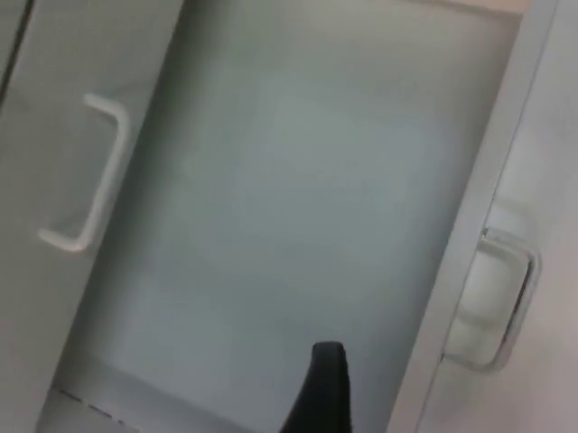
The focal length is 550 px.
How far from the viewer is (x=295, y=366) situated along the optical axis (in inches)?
13.17

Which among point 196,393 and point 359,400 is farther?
point 196,393

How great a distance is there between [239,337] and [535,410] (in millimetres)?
173

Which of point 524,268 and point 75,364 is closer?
point 524,268

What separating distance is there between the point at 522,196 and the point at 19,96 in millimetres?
242

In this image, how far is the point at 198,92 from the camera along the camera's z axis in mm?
381

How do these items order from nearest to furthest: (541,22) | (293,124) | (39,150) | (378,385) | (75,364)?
(39,150) → (541,22) → (378,385) → (293,124) → (75,364)

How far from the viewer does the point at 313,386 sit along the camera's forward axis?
9.6 cm

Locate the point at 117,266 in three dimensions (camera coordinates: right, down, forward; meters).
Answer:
(-0.124, 0.029, 0.396)

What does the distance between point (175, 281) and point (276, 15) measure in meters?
0.187

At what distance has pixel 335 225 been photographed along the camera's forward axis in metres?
0.335

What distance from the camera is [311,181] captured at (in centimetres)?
34.6

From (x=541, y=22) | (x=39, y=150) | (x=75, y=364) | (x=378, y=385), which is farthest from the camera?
(x=75, y=364)

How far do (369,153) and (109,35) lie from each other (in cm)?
15.7

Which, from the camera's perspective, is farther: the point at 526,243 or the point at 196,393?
the point at 196,393

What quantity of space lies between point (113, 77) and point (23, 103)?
1.79 inches

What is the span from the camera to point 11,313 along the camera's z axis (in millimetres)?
257

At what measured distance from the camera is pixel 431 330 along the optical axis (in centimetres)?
24.8

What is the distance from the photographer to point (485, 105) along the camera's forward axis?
1.000 feet

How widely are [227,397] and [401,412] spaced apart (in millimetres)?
134

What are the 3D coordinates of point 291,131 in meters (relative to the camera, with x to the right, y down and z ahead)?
(-0.001, -0.061, 0.356)

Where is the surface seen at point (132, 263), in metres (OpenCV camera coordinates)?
(-0.112, 0.026, 0.388)

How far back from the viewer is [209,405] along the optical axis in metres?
0.356
